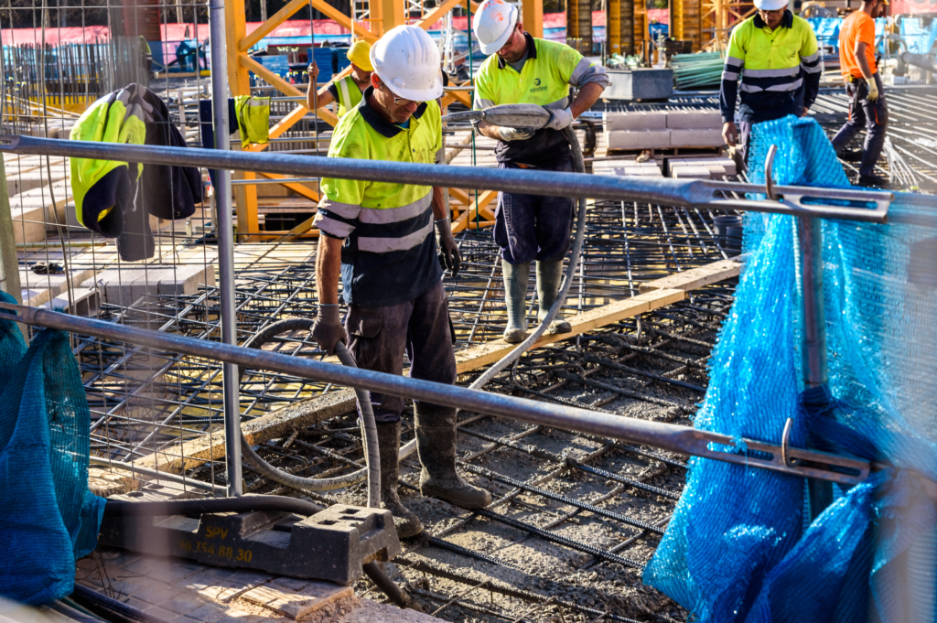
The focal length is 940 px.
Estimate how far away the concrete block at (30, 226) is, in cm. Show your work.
Opposite edges: (27, 205), (27, 242)
Actual size ~ 27.9 cm
Apparent size = 242 - 205 = 37 px
Depth = focal length * actual size / apparent size = 940 * 27.9 / 37 = 708.8 cm
